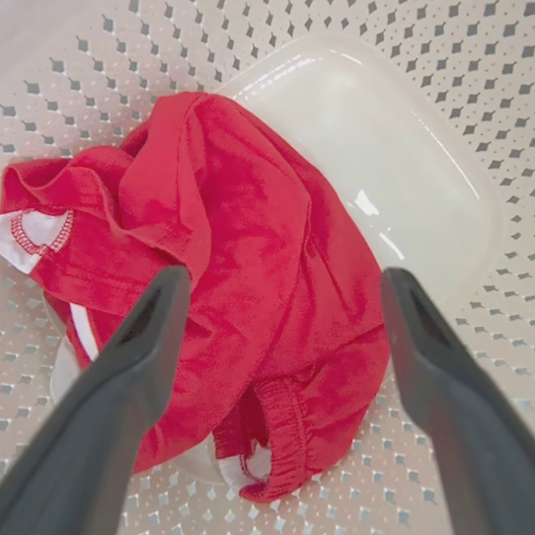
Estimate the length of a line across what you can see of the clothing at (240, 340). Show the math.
True size ≈ 17.3 cm
Endpoints: (120, 147), (321, 470)
Apparent size = √((321 - 120)² + (470 - 147)²) = 380 px
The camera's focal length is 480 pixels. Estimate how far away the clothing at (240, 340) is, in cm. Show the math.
Depth = focal length × true size / apparent size = 480 × 17.3 / 380 = 21.9 cm
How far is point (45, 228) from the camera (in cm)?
21.2
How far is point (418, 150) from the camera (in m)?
0.278
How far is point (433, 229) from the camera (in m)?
0.279
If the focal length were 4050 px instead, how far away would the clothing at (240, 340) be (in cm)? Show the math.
Depth = focal length × true size / apparent size = 4050 × 17.3 / 380 = 184.4 cm
